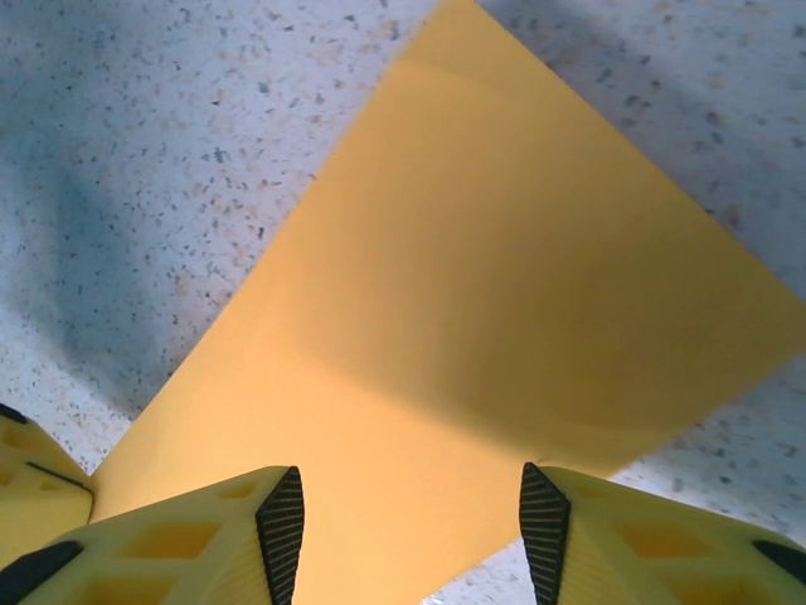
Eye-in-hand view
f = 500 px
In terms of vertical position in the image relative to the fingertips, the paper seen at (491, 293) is further up.
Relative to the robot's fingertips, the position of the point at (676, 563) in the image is lower.
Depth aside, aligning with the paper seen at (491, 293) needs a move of 0.019 m right and 0.023 m up.
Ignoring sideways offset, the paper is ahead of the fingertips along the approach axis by 0.039 m.
